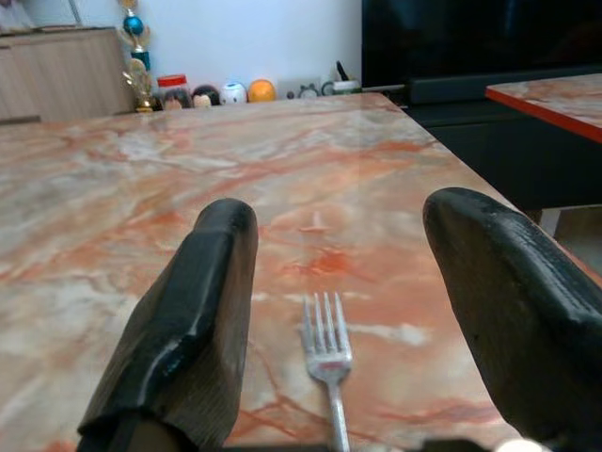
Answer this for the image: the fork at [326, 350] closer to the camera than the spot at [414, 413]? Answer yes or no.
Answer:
no
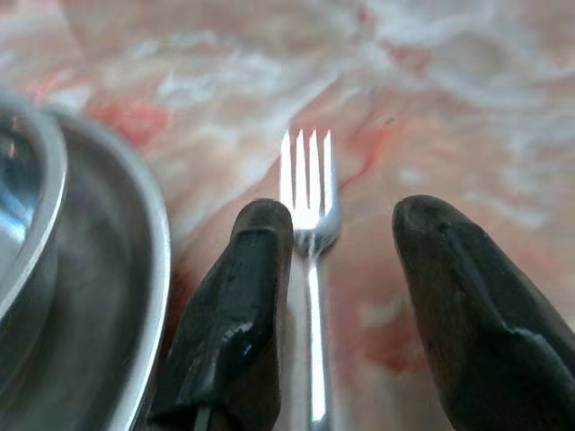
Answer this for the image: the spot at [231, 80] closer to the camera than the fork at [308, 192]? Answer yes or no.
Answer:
no
